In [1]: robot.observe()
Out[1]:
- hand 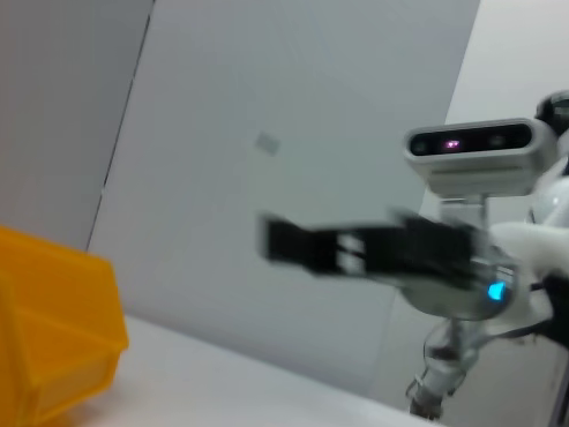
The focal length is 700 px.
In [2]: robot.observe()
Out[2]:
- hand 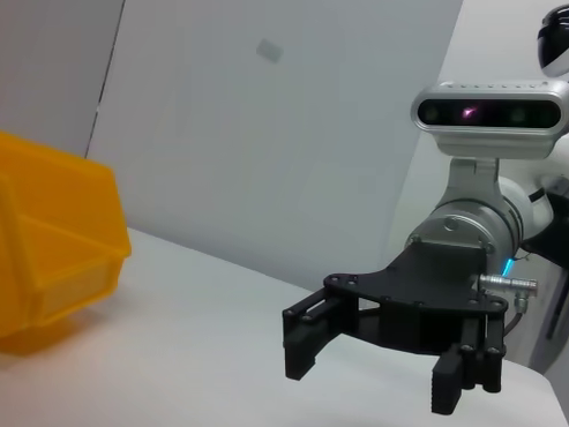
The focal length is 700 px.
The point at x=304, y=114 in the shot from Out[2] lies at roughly 86 centimetres from the camera.
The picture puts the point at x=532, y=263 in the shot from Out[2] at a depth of 244 centimetres.
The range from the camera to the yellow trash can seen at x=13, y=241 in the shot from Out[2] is 44 centimetres.
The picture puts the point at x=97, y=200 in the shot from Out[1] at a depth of 92 centimetres.
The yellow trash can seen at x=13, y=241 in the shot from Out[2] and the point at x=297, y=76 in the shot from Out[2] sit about 49 centimetres from each other.
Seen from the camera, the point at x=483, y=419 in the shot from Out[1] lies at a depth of 261 centimetres.
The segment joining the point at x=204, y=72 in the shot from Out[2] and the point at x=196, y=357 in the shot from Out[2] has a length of 43 centimetres.
